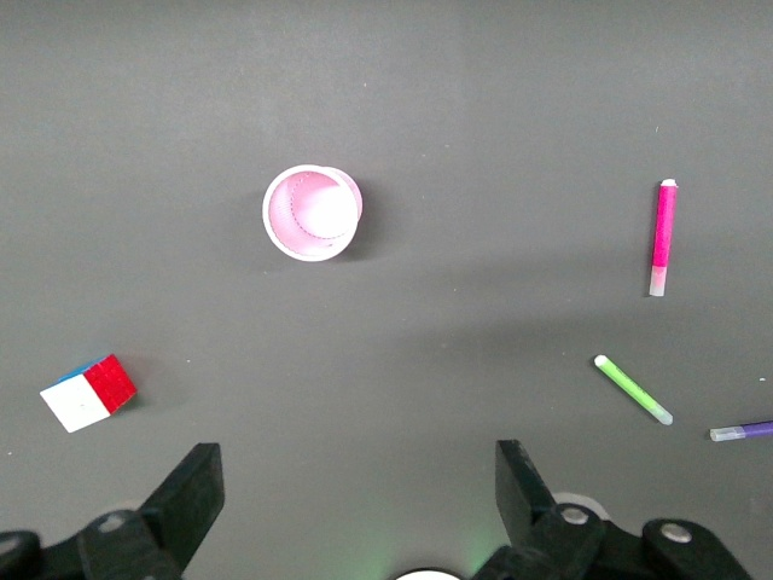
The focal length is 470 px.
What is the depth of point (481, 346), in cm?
57.9
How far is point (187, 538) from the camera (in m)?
0.13
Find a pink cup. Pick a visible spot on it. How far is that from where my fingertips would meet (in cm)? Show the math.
Where the fingertips would meet: at (360, 472), depth ≈ 16.4 cm
Pink cup: at (313, 213), depth ≈ 53.3 cm
Ahead = object depth − fingertip depth = 53.3 − 16.4 = 36.9 cm
Right of the fingertips ≈ -7.7 cm
Down from the fingertips ≈ -15.5 cm
Straight-line distance = √(ahead² + right² + down²) = √(36.9² + (-7.7)² + (-15.5)²) = 40.8 cm
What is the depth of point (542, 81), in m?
0.49
